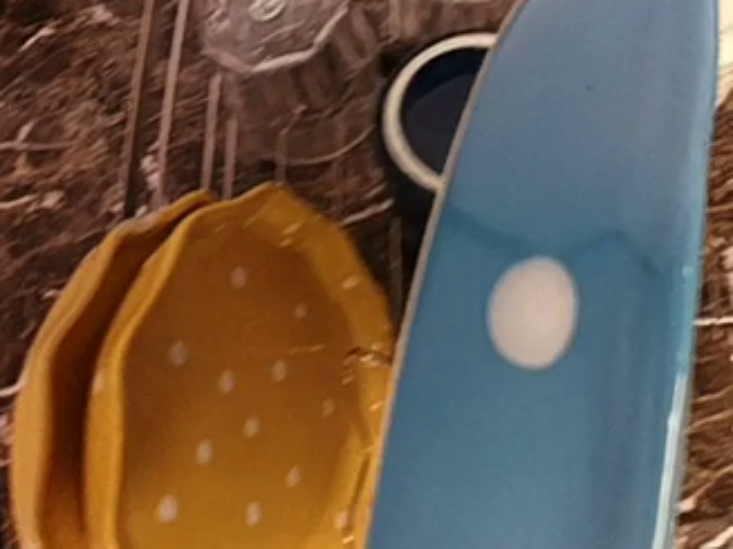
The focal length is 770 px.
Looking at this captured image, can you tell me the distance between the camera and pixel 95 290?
0.733 feet

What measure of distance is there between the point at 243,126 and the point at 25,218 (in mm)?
154

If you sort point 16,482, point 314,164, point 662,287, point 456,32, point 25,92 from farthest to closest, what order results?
point 25,92 → point 314,164 → point 456,32 → point 16,482 → point 662,287

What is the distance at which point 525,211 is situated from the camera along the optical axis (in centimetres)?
6.2

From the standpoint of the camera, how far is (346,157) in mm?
412

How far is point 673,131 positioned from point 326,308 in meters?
0.266

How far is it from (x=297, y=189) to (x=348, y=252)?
0.349 ft

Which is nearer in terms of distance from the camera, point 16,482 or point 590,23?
point 590,23

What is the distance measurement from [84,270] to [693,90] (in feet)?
0.686

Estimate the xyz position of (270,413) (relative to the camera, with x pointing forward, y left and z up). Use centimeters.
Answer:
(28.1, 3.6, -5.1)

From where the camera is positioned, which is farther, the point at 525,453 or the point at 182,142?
the point at 182,142

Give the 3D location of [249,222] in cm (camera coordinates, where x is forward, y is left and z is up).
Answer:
(27.2, 4.1, 1.8)

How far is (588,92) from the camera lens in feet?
0.211

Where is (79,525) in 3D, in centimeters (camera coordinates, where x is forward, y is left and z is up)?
(20.3, 8.2, -7.3)

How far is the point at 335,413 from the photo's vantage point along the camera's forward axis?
0.316 metres

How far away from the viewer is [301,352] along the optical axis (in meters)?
0.303

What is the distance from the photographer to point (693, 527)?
336mm

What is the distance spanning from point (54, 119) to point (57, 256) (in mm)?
91

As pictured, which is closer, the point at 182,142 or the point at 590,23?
the point at 590,23

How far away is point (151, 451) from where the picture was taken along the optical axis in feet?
0.731

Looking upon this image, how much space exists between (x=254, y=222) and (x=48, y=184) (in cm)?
23.2

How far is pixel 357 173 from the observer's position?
409 millimetres

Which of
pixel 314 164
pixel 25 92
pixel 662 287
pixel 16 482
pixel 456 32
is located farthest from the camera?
pixel 25 92
